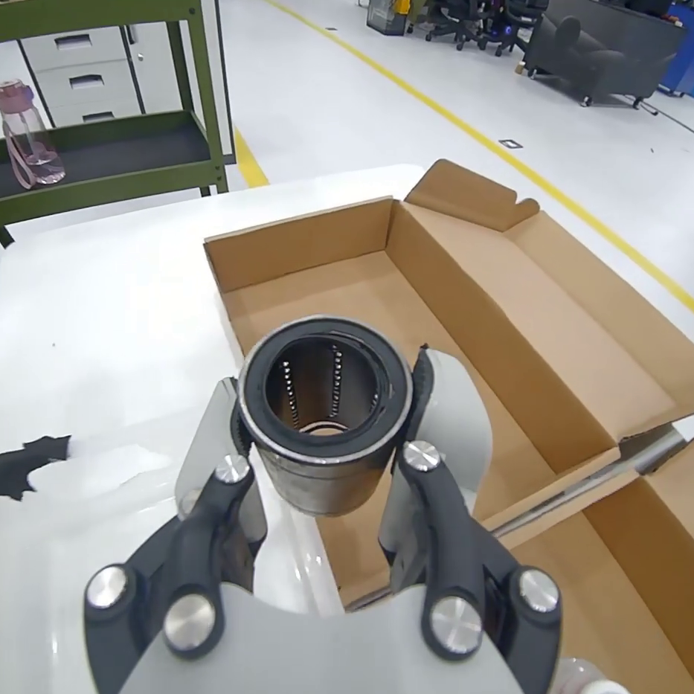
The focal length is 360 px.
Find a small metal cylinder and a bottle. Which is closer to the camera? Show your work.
Small metal cylinder: at (326, 391), depth ≈ 13.9 cm
Bottle: at (35, 162), depth ≈ 78.3 cm
Compare the depths: 13.9 < 78.3
Answer: small metal cylinder
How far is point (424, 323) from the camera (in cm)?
37.0
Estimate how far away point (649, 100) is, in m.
2.563
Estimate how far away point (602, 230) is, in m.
1.479
